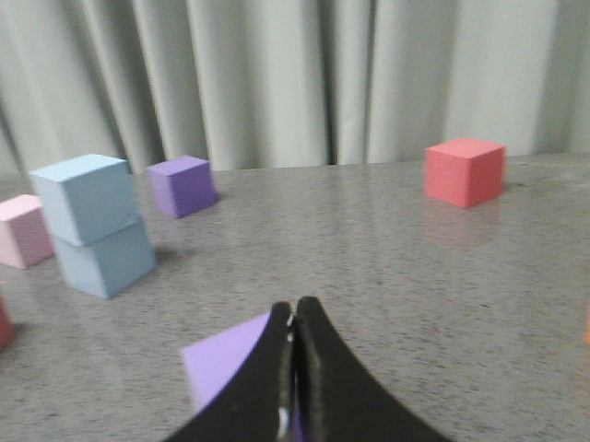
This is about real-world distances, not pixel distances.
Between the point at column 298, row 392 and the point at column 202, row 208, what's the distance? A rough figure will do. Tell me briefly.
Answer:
Approximately 52 cm.
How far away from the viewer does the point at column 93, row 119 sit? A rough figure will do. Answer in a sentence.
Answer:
I'd say 76 cm.
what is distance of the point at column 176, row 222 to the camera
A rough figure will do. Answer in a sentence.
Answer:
Its depth is about 57 cm.
